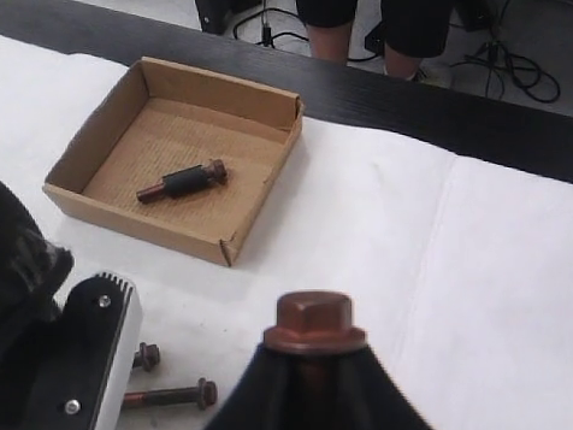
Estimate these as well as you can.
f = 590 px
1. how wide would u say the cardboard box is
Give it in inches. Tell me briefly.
6.5 inches
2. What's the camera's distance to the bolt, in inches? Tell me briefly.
Looks like 4.3 inches.
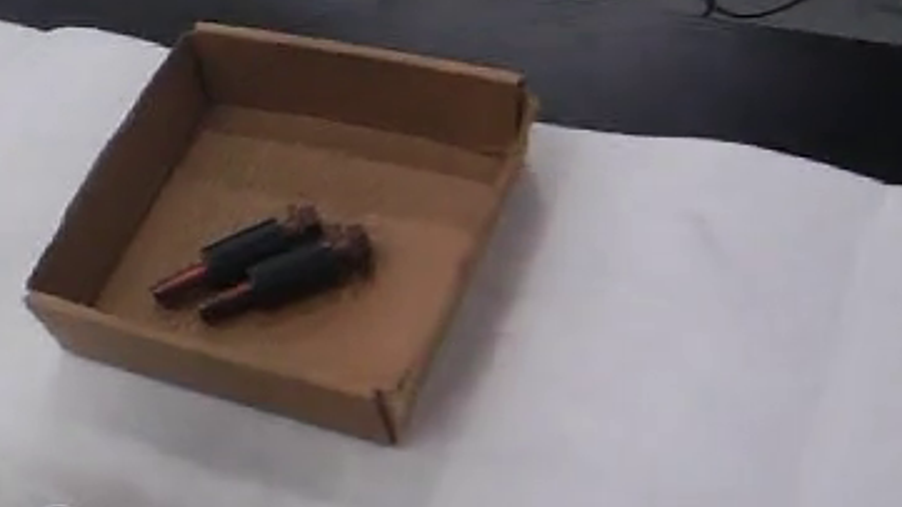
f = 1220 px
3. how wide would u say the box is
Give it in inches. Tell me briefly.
6.4 inches
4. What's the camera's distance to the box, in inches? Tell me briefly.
Looks like 20.0 inches.
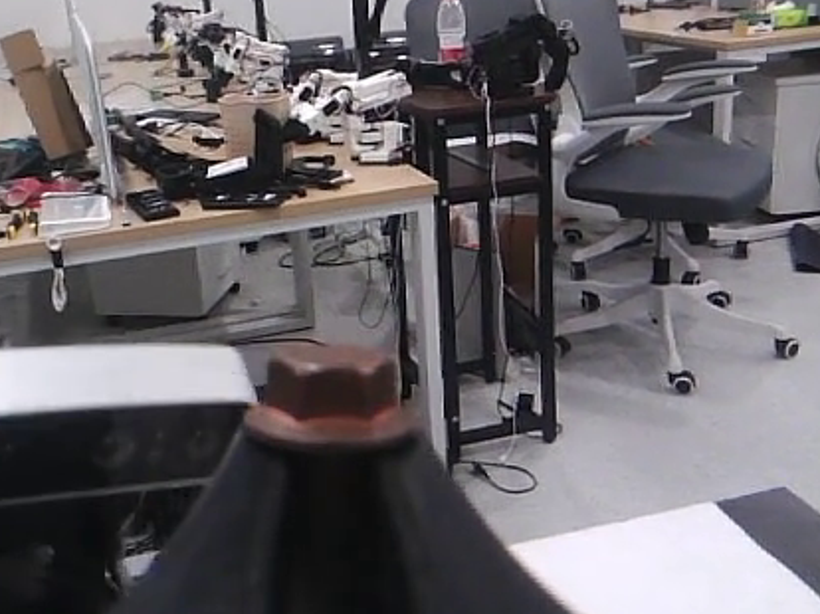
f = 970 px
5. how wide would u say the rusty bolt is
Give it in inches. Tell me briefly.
0.6 inches
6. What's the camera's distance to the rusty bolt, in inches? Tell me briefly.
Looks like 4.3 inches.
